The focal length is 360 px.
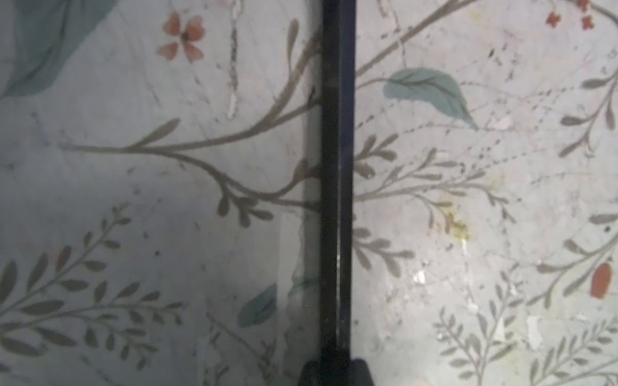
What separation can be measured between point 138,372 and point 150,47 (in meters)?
0.075

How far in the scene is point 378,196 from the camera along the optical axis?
0.309 ft

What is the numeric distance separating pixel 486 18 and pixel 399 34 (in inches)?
0.95

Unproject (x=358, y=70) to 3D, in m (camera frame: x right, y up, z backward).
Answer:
(0.013, 0.029, -0.088)

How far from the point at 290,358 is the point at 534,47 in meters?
0.102

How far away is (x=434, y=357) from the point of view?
10.4cm

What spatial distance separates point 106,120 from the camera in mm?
85

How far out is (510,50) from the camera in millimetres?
91

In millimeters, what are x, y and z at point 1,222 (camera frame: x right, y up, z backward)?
(-69, -6, -86)

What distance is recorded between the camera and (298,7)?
0.085m

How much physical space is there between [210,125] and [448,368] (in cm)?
9.2

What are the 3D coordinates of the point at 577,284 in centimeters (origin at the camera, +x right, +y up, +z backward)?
(8.2, -2.6, -10.5)

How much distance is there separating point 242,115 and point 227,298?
44 mm

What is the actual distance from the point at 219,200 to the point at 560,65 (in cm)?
9.8

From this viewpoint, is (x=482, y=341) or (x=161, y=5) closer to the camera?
(x=161, y=5)

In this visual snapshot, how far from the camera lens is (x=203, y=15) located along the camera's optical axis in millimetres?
83

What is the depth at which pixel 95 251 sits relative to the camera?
0.090 meters

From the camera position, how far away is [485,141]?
9.5 cm

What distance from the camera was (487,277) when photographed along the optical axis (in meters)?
0.102

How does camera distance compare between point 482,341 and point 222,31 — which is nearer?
point 222,31

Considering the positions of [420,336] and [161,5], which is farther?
[420,336]
